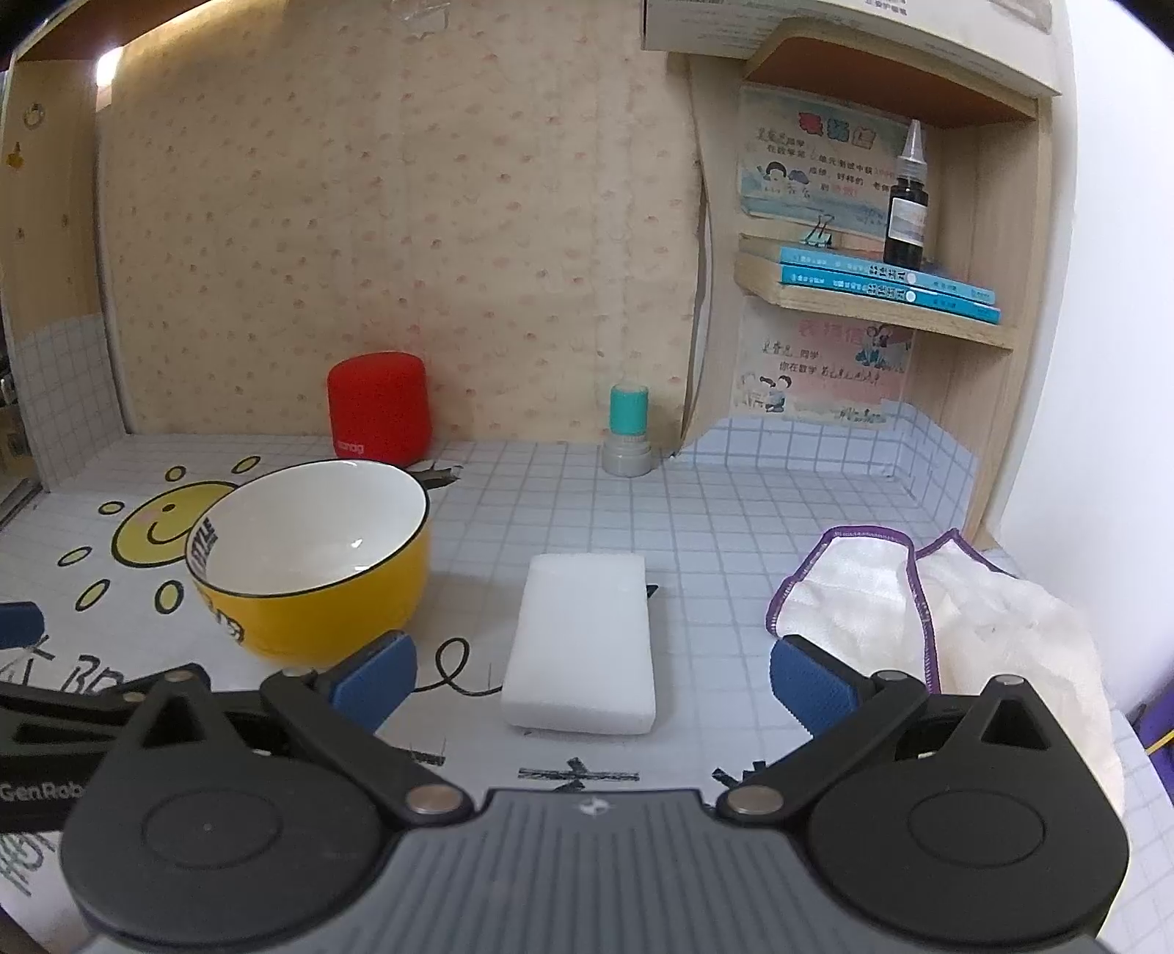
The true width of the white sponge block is 0.058 m.
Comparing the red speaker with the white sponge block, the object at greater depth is the red speaker.
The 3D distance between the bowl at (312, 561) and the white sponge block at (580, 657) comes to 0.153 m.
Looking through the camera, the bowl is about 0.259 m away.
